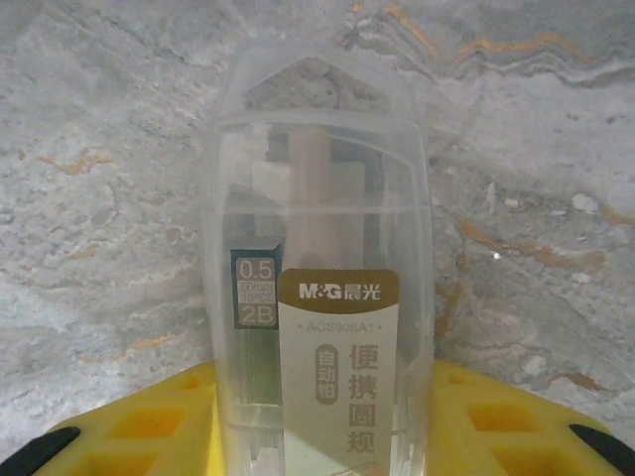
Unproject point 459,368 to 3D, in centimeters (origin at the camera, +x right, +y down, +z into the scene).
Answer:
(3.1, 2.9, 8.5)

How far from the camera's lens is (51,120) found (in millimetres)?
84

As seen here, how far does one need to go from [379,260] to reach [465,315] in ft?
0.093

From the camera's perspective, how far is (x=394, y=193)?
79 mm

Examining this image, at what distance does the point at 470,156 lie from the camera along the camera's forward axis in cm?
8.1

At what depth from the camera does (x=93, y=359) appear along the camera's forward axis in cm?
9.7

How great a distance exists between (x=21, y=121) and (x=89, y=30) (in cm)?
2.6

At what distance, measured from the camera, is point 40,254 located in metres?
0.092

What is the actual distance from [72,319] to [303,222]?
6.5 cm

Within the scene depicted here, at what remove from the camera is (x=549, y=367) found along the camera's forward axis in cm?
9.1

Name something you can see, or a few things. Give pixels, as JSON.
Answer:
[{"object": "clear plastic compass case", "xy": [322, 298]}]

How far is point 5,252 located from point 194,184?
0.051 m

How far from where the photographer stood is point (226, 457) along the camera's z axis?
0.070 metres

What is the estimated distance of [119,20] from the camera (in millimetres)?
79

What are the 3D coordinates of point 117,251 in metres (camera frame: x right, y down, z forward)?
(-0.047, 0.003, 0.090)
